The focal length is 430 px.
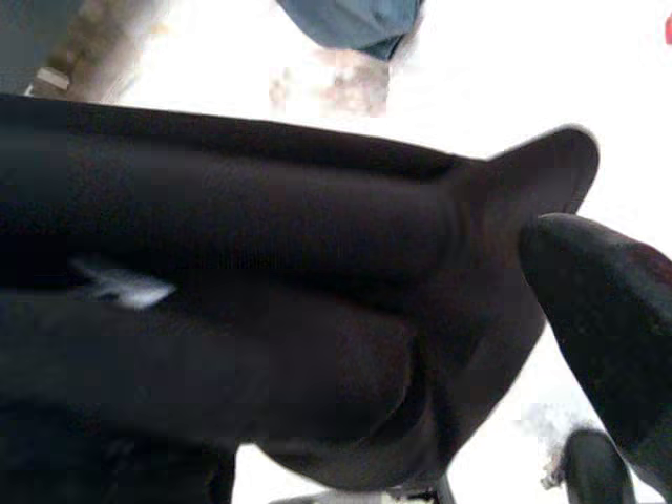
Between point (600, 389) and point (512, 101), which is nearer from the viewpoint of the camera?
point (600, 389)

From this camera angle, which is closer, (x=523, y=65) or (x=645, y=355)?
(x=645, y=355)

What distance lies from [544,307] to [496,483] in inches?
24.06

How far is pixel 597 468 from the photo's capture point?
0.51m

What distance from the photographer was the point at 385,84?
2.296 ft

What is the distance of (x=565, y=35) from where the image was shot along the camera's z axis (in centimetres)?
56.9

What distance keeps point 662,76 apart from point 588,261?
0.60m

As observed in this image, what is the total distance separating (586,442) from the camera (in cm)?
52.3

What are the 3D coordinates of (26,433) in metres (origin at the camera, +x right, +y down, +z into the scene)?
(-0.038, 0.023, 0.051)

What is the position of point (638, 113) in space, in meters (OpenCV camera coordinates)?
(0.375, -0.165, 0.522)

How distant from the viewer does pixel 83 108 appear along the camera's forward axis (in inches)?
3.98

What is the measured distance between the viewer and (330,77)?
0.76 meters

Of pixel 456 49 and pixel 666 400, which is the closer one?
pixel 666 400

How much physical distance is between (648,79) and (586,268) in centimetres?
60.1

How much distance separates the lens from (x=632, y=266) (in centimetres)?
6.6

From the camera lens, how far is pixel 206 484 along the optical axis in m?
0.06

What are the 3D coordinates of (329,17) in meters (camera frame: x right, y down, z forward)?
(-0.012, -0.315, 0.578)

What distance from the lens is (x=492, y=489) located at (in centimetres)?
58.0

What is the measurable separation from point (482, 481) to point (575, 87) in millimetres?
554

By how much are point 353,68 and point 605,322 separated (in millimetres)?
740

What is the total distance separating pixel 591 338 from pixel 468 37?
669 millimetres
